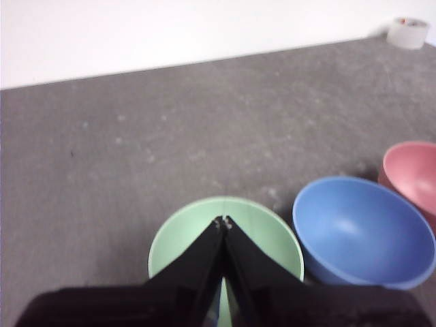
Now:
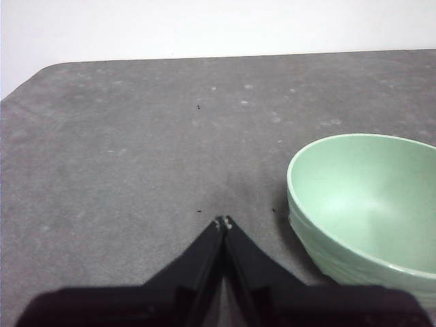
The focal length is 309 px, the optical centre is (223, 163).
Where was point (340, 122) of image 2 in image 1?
[205, 153]
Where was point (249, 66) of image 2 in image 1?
[121, 88]
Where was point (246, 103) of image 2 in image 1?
[121, 141]
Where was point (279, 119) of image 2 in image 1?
[153, 158]
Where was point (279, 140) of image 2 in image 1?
[154, 184]
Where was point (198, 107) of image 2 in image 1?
[71, 154]
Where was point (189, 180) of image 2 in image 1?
[72, 251]
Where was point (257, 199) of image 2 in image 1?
[137, 258]
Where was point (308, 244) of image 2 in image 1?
hidden
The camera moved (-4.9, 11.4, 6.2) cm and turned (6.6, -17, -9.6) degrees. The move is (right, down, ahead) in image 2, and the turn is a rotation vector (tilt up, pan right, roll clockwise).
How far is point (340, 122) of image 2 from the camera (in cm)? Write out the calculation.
In image 1: (205, 153)
Lens distortion: small
With the camera's turn undone = (205, 153) rotated by (-6.6, 17, 9.6) degrees = (297, 194)
Parallax in y = 194 - 122 = 72 px
Pixels from centre = 194 - 163 = 31 px
Depth = (focal length * move down - pixels from centre * move ahead) / parallax = (309 * 11.4 - 31 * 6.2) / 72 = (3522.6 - 192.2) / 72 = 3330.4 / 72 = 46.3 cm
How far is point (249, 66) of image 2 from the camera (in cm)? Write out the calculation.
In image 1: (121, 88)
Lens distortion: small
With the camera's turn undone = (121, 88) rotated by (-6.6, 17, 9.6) degrees = (227, 120)
Parallax in y = 120 - 66 = 54 px
Pixels from centre = 120 - 163 = -43 px
Depth = (focal length * move down - pixels from centre * move ahead) / parallax = (309 * 11.4 - (-43) * 6.2) / 54 = (3522.6 - (-266.6)) / 54 = 3789.2 / 54 = 70.2 cm
